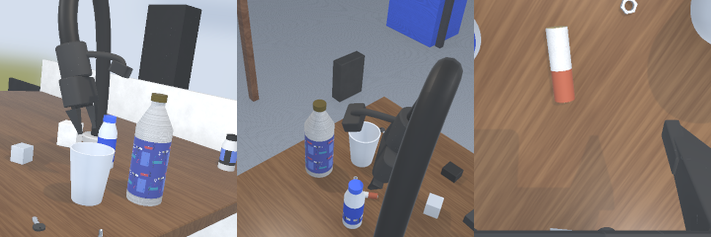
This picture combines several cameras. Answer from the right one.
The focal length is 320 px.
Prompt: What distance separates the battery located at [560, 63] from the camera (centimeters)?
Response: 20.8

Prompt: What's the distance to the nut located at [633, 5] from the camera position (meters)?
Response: 0.210

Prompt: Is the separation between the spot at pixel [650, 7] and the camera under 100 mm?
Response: Nope

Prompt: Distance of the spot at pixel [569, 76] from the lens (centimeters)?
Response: 21.3

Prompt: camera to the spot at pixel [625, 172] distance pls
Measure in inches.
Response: 10.1

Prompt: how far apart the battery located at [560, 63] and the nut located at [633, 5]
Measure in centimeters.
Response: 6.2

